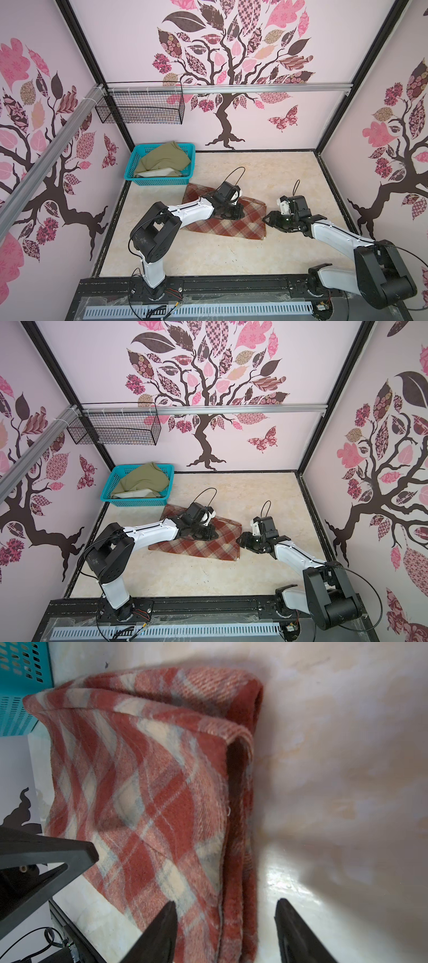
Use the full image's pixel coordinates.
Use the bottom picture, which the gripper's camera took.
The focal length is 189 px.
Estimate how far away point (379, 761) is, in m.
0.081
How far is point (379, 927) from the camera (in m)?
0.089
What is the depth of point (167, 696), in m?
0.123
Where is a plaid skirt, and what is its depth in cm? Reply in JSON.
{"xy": [144, 794], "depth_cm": 15.1}
